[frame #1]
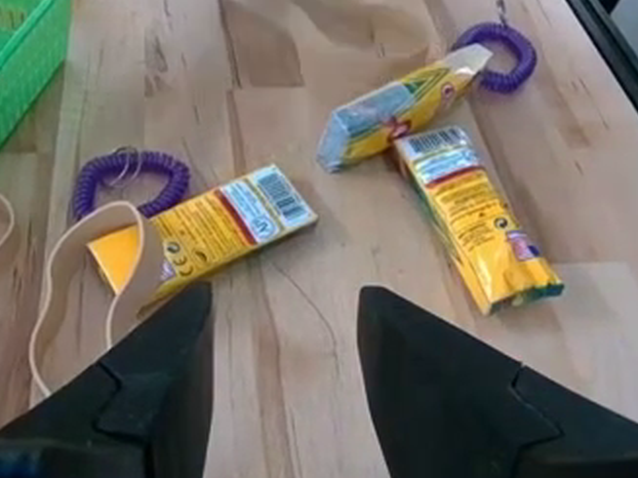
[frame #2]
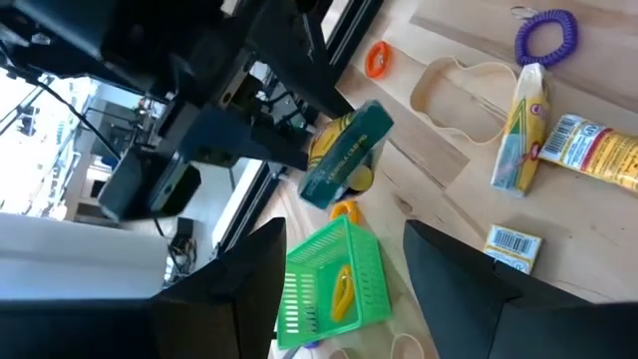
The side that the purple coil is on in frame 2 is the right.
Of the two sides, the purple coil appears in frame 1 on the left.
